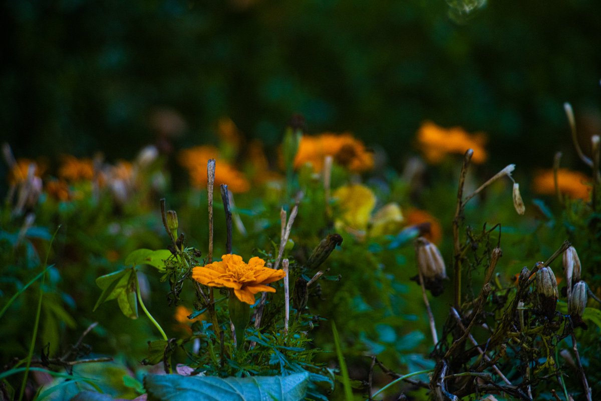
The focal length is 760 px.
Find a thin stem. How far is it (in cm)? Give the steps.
Location: (456, 227)
Edge pixels: (455, 308), (468, 149)
Size in the image = sqrt((468 - 455)**2 + (308 - 149)**2) = 160 px
Real size ~ 7.8 cm
Distance from the camera = focal length * real size / size in the image = 760 * 7.8 / 160 = 37.0 cm
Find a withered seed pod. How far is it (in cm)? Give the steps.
Location: (430, 265)
Edge pixels: (421, 237), (437, 295)
Size in the image = sqrt((437 - 421)**2 + (295 - 237)**2) = 60 px
Real size ~ 3.1 cm
Distance from the camera = focal length * real size / size in the image = 760 * 3.1 / 60 = 39.3 cm
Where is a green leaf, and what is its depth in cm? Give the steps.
Location: (119, 291)
Edge pixels: (109, 273), (137, 317)
Size in the image = sqrt((137 - 109)**2 + (317 - 273)**2) = 52 px
Real size ~ 2.5 cm
Distance from the camera = focal length * real size / size in the image = 760 * 2.5 / 52 = 36.5 cm
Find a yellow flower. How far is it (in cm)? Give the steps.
Location: (238, 276)
Edge pixels: (192, 271), (282, 277)
Size in the image = sqrt((282 - 192)**2 + (277 - 271)**2) = 90 px
Real size ~ 3.8 cm
Distance from the camera = focal length * real size / size in the image = 760 * 3.8 / 90 = 32.1 cm
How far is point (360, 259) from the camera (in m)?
0.462
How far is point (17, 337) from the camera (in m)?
0.490
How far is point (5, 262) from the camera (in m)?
0.479
